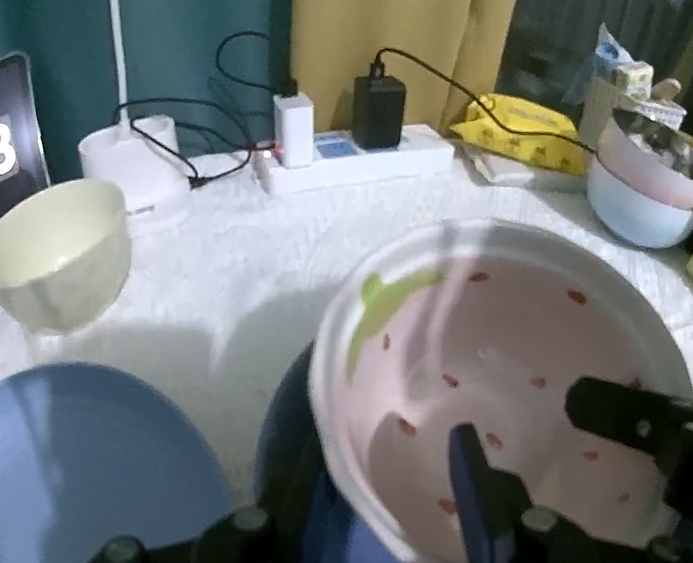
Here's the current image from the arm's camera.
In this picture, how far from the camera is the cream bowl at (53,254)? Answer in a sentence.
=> The camera depth at the cream bowl at (53,254) is 29.3 cm.
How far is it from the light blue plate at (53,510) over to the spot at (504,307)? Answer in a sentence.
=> Between the light blue plate at (53,510) and the spot at (504,307), the distance is 23.2 cm.
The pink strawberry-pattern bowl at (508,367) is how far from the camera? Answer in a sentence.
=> Looking through the camera, the pink strawberry-pattern bowl at (508,367) is about 15.9 cm away.
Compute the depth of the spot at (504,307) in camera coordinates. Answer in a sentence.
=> The spot at (504,307) has a depth from the camera of 15.6 cm.
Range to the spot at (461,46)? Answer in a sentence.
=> The z-distance from the camera to the spot at (461,46) is 39.8 cm.
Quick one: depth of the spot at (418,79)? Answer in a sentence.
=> From the viewpoint of this photo, the spot at (418,79) is 41.7 cm away.
